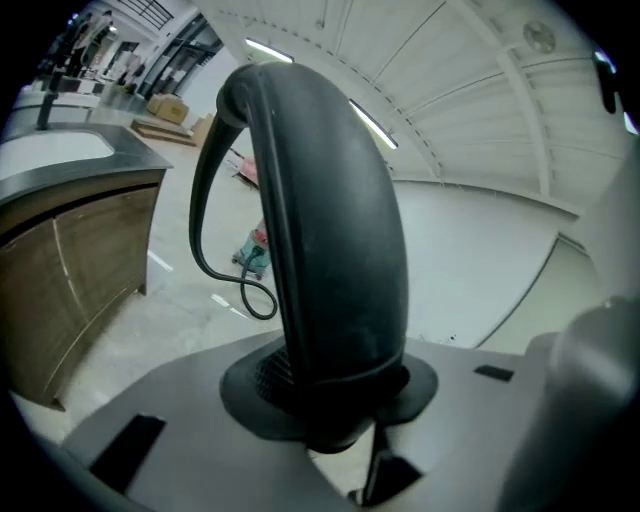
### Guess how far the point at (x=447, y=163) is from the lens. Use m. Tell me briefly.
Somewhere near 1.89 m.

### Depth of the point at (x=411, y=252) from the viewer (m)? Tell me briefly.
About 2.13 m.

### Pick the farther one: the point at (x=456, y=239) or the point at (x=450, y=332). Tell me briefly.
Farther: the point at (x=456, y=239)

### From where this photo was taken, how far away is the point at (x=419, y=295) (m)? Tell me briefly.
1.65 m.

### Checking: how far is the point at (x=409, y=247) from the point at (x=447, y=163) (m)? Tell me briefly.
Looks like 1.64 m.

